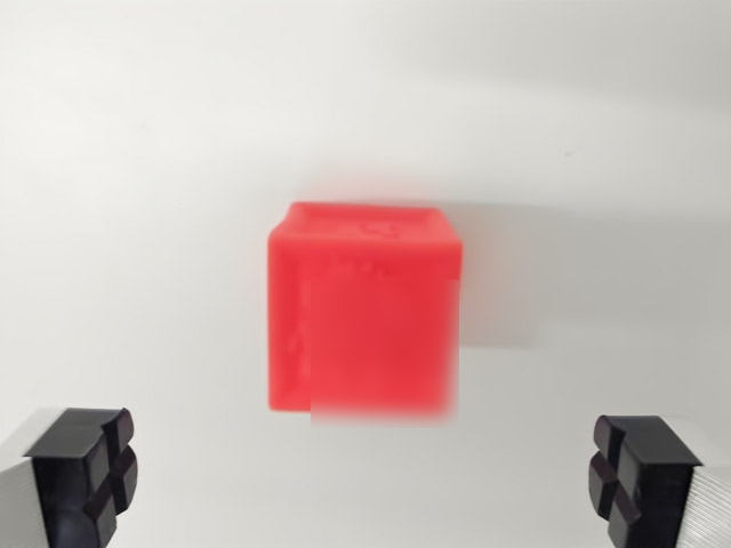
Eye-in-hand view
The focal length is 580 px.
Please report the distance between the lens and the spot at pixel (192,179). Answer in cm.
around 20.2 cm
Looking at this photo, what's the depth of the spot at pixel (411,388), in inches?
around 6.7 in
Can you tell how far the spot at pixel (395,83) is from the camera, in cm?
around 19.3 cm
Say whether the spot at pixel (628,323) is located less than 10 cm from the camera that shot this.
no
